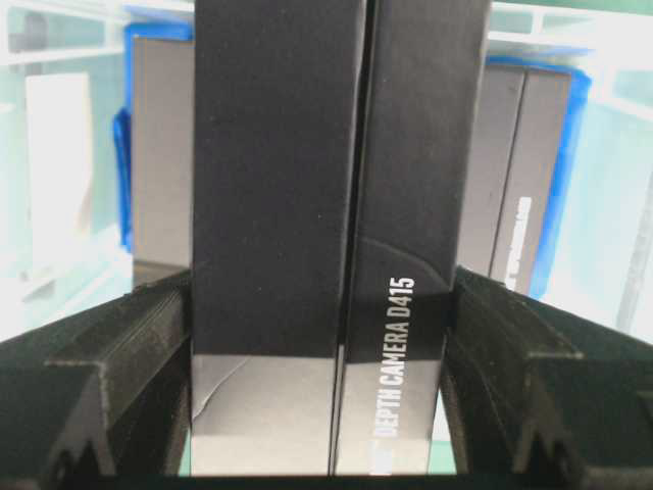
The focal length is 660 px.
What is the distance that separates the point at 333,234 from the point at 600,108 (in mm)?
326

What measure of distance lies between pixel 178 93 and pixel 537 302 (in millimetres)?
238

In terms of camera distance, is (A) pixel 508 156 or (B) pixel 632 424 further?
(A) pixel 508 156

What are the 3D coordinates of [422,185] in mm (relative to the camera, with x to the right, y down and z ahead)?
(17, -12, 114)

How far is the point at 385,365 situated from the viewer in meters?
0.125

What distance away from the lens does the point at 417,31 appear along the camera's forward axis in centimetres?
10.7

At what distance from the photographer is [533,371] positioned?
91 millimetres

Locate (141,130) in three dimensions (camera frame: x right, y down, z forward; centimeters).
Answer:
(-8.8, -6.0, 32.1)

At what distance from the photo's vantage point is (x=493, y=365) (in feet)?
0.350

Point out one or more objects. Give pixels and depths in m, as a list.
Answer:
- black box (337,203): 0.115 m

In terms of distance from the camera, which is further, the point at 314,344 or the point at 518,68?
the point at 518,68

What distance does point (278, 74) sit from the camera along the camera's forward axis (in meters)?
0.109

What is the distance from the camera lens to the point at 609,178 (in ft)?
1.325

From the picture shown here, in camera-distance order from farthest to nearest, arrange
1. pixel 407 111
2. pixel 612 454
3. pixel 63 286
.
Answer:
pixel 63 286 → pixel 407 111 → pixel 612 454

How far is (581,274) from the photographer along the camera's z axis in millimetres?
412

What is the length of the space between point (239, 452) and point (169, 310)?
34mm

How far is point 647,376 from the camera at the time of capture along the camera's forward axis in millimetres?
86
